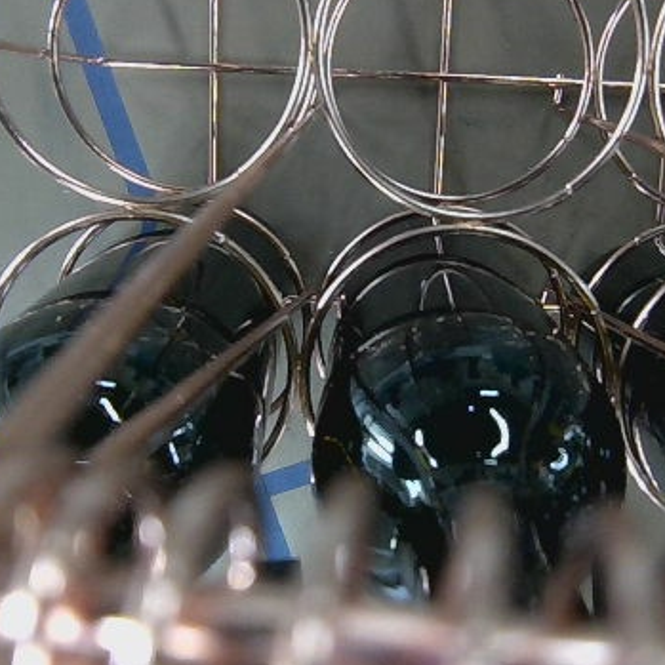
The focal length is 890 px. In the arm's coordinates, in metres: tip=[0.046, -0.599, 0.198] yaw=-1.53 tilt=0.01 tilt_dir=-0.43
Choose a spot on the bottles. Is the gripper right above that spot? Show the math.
Bottles: at (462, 416)
Going straight down, the gripper lands at: (442, 588)
Error right in the image ≈ 0.006 m
Error up in the image ≈ 0.027 m
Image right, in the arm's axes = (cos(yaw), sin(yaw)) = (cos(-1.53), sin(-1.53)) = (0.041, -0.999)
Image up, in the arm's axes = (-sin(yaw), cos(yaw)) = (0.999, 0.041)
Move = error right × image right + error up × image up = 0.006 × (0.041, -0.999) + 0.027 × (0.999, 0.041) = (0.027, -0.005) m
New position = tip + move = (0.046, -0.599) + (0.027, -0.005) = (0.073, -0.604) m
Distance to move = √(0.027² + (-0.005)²) = 0.027 m
Lined up (within 0.02 m)? 0.027 ≥ 0.02, so no
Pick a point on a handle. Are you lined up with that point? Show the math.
Handle: at (340, 644)
Going straight down, the gripper lands at: (442, 588)
Error right in the image ≈ -0.016 m
Error up in the image ≈ 0.016 m, after correcting for the viewing angle (in raw pixels, the point is below the landing spot)
Image right, in the arm's axes = (cos(yaw), sin(yaw)) = (cos(-1.53), sin(-1.53)) = (0.041, -0.999)
Image up, in the arm's axes = (-sin(yaw), cos(yaw)) = (0.999, 0.041)
Move = error right × image right + error up × image up = -0.016 × (0.041, -0.999) + 0.016 × (0.999, 0.041) = (0.015, 0.017) m
New position = tip + move = (0.046, -0.599) + (0.015, 0.017) = (0.061, -0.582) m
Distance to move = √(0.015² + 0.017²) = 0.023 m
Lined up (within 0.02 m)? 0.023 ≥ 0.02, so no
